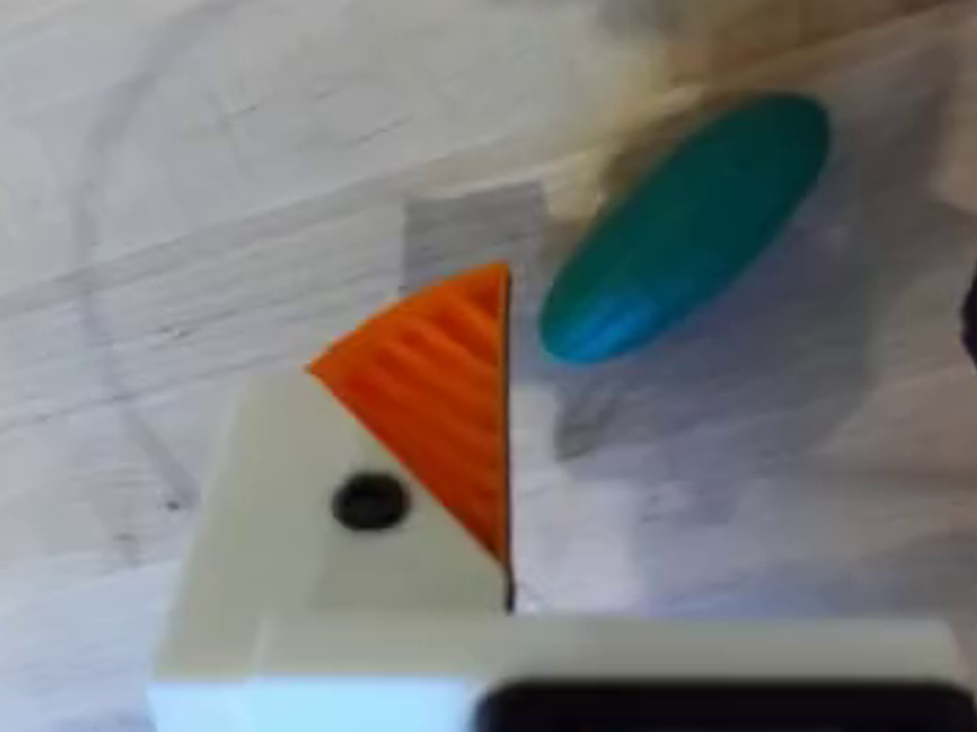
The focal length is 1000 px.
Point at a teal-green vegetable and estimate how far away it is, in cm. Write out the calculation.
Location: (689, 229)
Opposite edges: (545, 350), (822, 106)
Size in pixels = sqrt((822 - 545)^2 + (350 - 106)^2) = 369 px
Real size ≈ 8.9 cm
Distance = focal length * real size / size in pixels = 1000 * 8.9 / 369 = 24.1 cm
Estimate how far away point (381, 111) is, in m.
0.269
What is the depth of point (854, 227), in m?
0.258
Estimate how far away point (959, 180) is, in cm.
25.2
